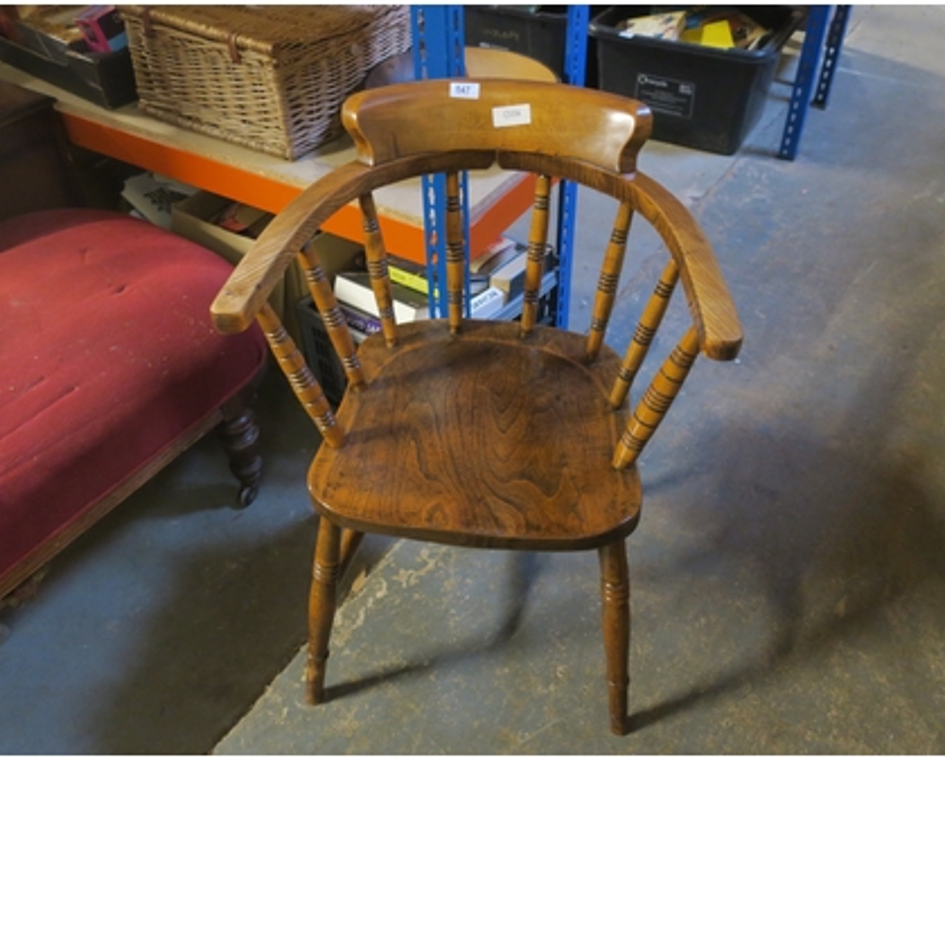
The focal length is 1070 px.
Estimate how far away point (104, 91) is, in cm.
207.9
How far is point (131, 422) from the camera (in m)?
1.756
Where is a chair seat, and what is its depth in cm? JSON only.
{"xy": [481, 443], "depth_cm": 152.6}
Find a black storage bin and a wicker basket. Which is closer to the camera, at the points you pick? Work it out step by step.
Black storage bin: at (693, 75), depth ≈ 297.4 cm
Wicker basket: at (258, 66), depth ≈ 180.6 cm
Compare the depths: 180.6 < 297.4
Closer to the camera: wicker basket
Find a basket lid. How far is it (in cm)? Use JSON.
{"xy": [262, 23], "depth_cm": 182.3}
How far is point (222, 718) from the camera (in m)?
1.773
